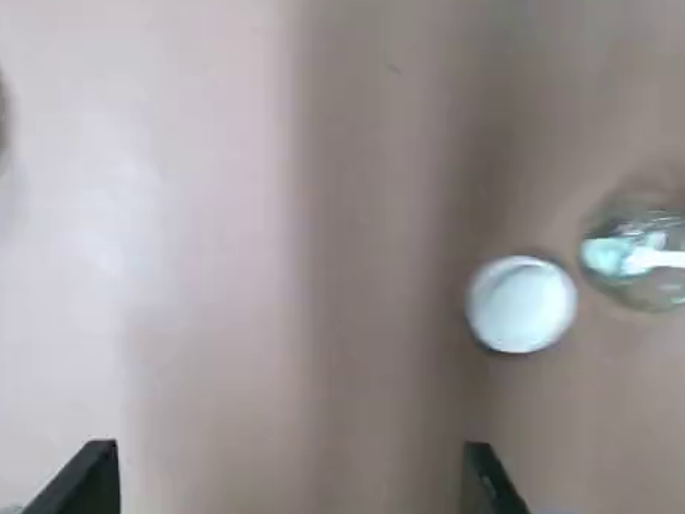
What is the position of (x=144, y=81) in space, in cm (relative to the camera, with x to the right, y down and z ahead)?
(-14.6, -12.9, 42.2)

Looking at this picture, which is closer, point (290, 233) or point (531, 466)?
point (290, 233)

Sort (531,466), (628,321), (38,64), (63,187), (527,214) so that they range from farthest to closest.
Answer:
(531,466) > (628,321) > (527,214) > (63,187) > (38,64)

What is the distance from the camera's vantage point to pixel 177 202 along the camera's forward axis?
0.45m

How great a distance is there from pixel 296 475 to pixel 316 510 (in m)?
0.04

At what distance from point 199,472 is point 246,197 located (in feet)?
0.86

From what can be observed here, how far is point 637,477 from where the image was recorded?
58.9 centimetres

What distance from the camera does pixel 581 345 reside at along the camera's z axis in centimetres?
53.4

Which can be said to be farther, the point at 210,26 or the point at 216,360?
the point at 216,360

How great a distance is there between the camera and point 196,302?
478 millimetres

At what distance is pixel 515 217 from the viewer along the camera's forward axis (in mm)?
488

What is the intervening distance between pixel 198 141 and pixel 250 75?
0.06 metres

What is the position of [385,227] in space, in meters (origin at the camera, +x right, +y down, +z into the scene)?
(0.035, -0.024, 0.478)

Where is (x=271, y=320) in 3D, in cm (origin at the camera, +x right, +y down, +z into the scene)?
(-6.0, 5.4, 49.1)

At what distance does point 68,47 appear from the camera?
0.41 m

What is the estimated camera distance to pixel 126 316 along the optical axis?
0.47 meters

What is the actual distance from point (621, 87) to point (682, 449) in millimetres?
369

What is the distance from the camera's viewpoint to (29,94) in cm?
41.4

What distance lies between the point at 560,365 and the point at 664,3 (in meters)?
0.31

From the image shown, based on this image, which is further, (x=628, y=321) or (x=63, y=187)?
(x=628, y=321)

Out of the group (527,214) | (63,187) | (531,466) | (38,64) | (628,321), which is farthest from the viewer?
(531,466)

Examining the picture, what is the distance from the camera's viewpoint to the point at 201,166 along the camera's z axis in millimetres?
445

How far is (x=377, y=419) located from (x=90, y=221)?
302 millimetres
